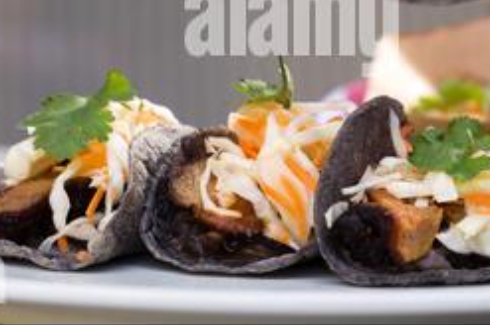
<question>Not the length, the width: how wide is the grilled meat piece at column 207, row 216? [cm] Number only.</question>
<answer>2.5</answer>
